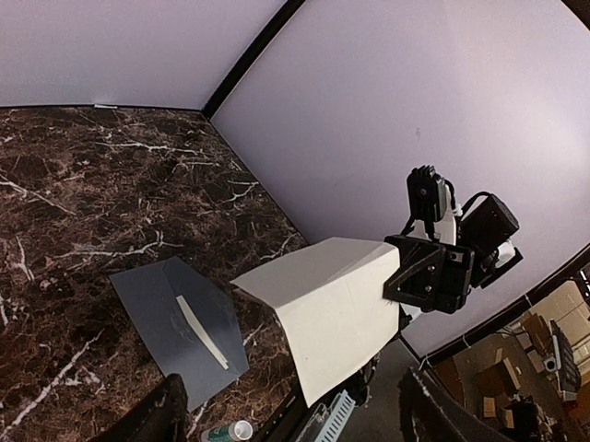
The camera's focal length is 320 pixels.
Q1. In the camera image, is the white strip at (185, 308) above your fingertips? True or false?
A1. true

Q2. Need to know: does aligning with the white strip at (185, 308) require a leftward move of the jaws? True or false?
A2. true

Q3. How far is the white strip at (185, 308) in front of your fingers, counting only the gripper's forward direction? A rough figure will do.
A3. 12 inches

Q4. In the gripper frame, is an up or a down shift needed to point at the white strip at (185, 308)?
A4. down

